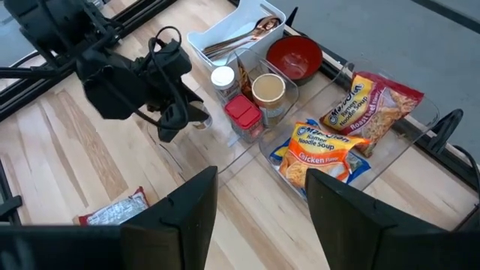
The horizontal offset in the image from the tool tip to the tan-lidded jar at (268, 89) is 4 cm to the right.
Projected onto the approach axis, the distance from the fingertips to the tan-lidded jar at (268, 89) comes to 33 cm.
